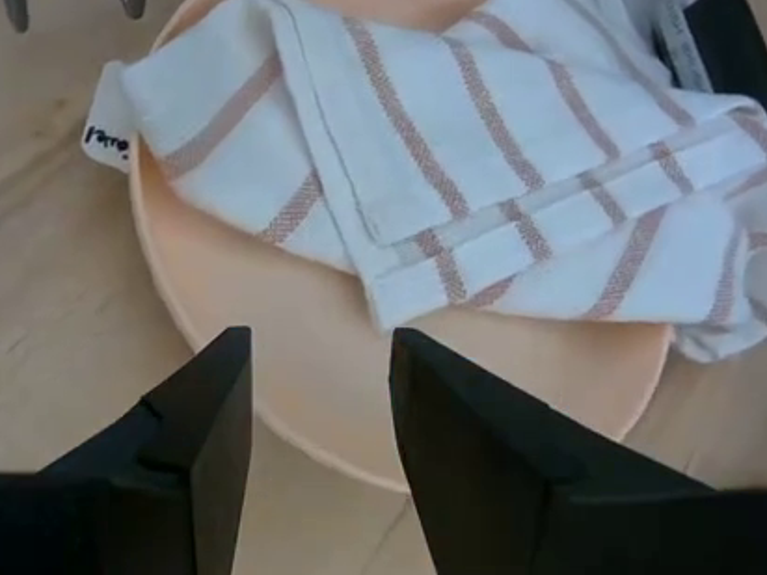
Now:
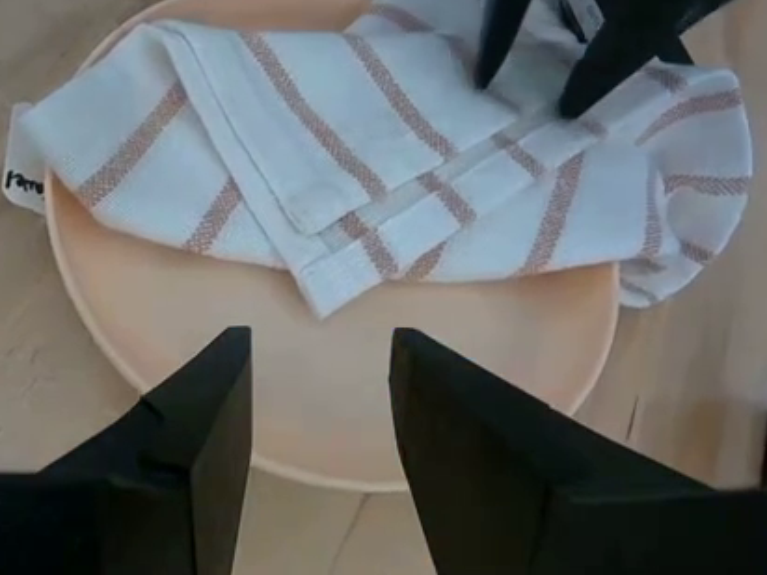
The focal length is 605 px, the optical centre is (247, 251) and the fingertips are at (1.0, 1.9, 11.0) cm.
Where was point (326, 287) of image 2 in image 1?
[393, 301]
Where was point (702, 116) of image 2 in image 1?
out of view
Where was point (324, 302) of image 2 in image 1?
[388, 315]
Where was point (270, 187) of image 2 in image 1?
[353, 188]
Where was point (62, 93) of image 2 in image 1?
[160, 54]
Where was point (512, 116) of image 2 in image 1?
[603, 157]
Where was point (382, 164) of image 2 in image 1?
[467, 184]
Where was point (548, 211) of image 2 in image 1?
[621, 261]
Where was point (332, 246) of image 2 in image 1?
[405, 260]
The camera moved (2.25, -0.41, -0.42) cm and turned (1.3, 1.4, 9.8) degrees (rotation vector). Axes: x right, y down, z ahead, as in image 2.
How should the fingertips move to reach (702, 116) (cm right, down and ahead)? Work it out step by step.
Same point in image 1: out of view, so can't triangulate
Depth ≈ 22.1 cm
Right of the camera ≈ 16.9 cm
Down from the camera ≈ -5.0 cm
From the fingertips = (right, down, depth) - fingertips = (16.9, -5.0, 22.1) - (1.0, 1.9, 11.0) = (15.9, -6.9, 11.1) cm
Between the fingers? no
